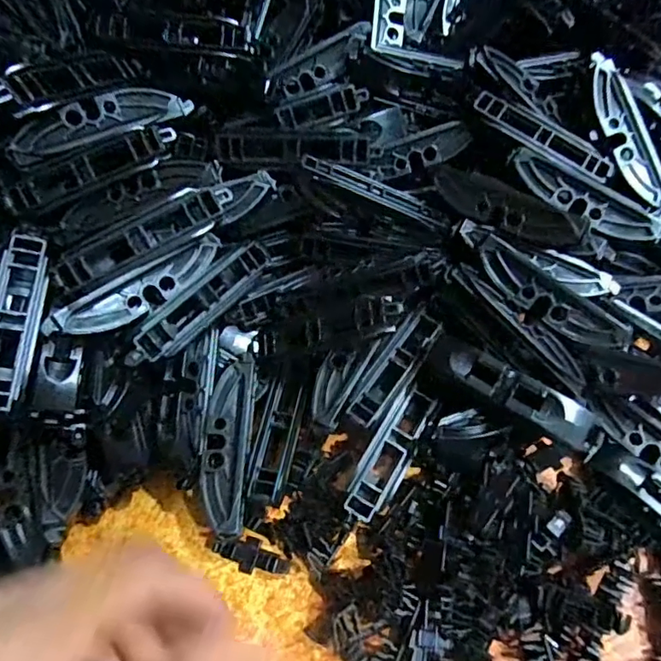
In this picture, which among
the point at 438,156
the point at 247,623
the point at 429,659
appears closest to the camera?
the point at 429,659

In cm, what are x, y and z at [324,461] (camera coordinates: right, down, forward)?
(-0.2, 6.2, 24.9)

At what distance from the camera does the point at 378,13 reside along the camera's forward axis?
0.276m

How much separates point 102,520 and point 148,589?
0.113 meters

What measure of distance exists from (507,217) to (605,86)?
0.082 m

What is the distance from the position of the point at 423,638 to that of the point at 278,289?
0.161 meters

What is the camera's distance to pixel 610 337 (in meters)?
0.221

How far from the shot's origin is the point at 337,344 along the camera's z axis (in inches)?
9.72

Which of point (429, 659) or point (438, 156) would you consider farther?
point (438, 156)

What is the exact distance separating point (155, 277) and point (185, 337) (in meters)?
0.030

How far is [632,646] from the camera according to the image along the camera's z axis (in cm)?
19.7

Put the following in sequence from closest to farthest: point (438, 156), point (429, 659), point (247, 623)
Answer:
1. point (429, 659)
2. point (247, 623)
3. point (438, 156)

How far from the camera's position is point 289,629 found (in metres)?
0.219

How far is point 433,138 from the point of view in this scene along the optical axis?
10.70 inches

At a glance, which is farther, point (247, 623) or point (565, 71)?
point (565, 71)

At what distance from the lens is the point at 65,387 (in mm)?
226

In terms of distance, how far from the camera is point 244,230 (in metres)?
0.269

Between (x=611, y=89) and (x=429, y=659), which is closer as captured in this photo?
(x=429, y=659)

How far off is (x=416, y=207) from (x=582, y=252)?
81 millimetres

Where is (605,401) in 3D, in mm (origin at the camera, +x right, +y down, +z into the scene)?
(126, 32, 231)

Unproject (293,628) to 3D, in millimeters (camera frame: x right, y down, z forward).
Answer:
(-15, 123, 219)

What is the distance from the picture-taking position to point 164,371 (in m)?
0.245

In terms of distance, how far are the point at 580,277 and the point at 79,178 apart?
237 millimetres
